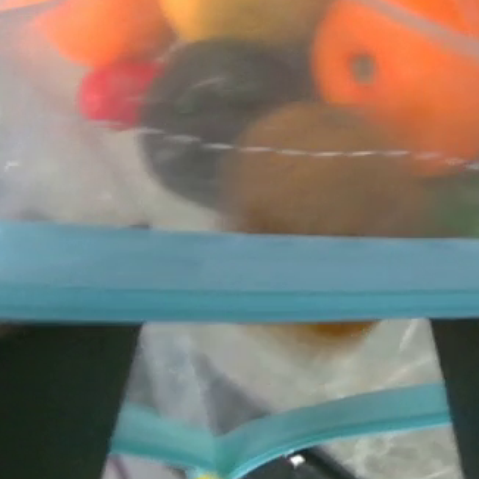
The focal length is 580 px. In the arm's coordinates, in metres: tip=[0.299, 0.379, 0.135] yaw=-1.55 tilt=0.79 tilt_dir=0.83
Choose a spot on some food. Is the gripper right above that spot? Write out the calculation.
Food: pixel (443, 102)
Going straight down, the gripper lands at: (463, 133)
Error right in the picture ≈ 0.012 m, ignoring height (the point only appears left of the landing spot because of the viewpoint)
Error up in the picture ≈ 0.025 m
Picture right, in the arm's axes = (cos(yaw), sin(yaw)) = (cos(-1.55), sin(-1.55)) = (0.021, -1.000)
Picture up, in the arm's axes = (-sin(yaw), cos(yaw)) = (1.000, 0.021)
Move = error right × picture right + error up × picture up = 0.012 × (0.021, -1.000) + 0.025 × (1.000, 0.021) = (0.025, -0.011) m
New position = tip + move = (0.299, 0.379) + (0.025, -0.011) = (0.324, 0.368) m
Length of the move = √(0.025² + (-0.011)²) = 0.027 m
Lined up (within 0.02 m)? 0.027 ≥ 0.02, so no
